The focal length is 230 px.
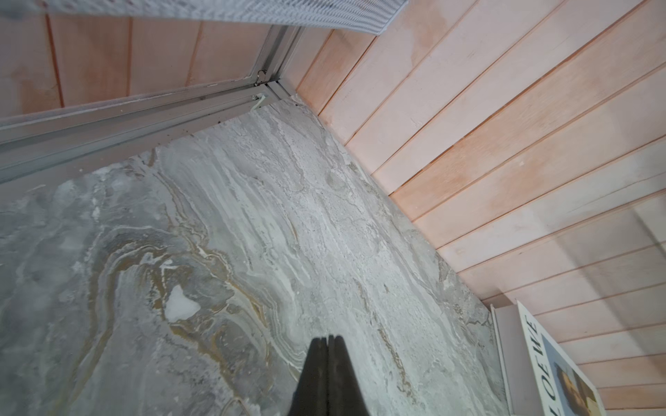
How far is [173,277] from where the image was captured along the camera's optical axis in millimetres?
155

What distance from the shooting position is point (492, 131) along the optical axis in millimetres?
326

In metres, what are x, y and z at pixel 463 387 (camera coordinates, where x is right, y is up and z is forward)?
(0.164, -0.196, 0.279)

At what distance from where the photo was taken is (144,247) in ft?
0.501

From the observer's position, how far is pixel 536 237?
0.370 meters

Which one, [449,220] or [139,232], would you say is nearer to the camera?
[139,232]

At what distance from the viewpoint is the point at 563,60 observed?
269 mm

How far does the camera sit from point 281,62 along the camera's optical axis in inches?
14.50

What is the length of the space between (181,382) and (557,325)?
1.949 feet

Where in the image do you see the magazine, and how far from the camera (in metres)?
[548, 364], 0.361 metres

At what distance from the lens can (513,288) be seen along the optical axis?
423mm

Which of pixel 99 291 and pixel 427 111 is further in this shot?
pixel 427 111

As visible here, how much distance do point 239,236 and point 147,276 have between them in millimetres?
65

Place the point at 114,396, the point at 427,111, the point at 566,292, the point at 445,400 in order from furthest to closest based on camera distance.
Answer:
the point at 566,292 → the point at 427,111 → the point at 445,400 → the point at 114,396

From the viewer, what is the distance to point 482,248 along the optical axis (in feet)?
1.345

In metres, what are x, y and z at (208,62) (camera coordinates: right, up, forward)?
(-0.144, 0.172, 0.284)

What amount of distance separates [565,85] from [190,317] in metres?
0.445

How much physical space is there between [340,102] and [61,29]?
30.2 centimetres
